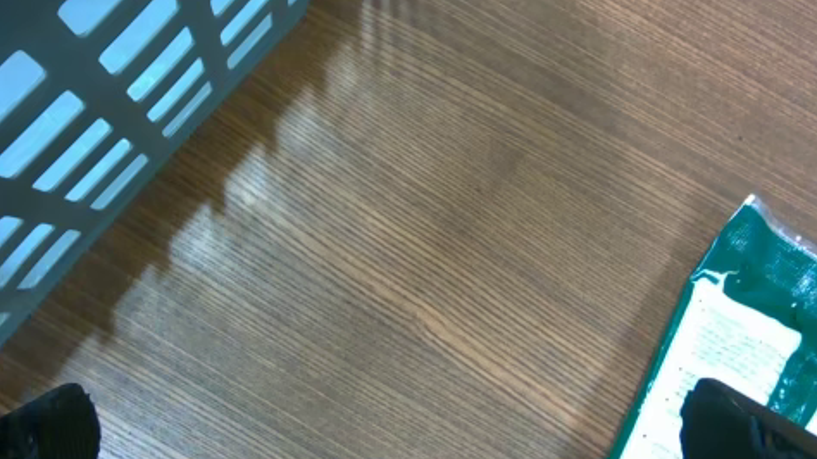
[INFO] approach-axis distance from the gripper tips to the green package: 137 mm
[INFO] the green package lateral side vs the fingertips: right
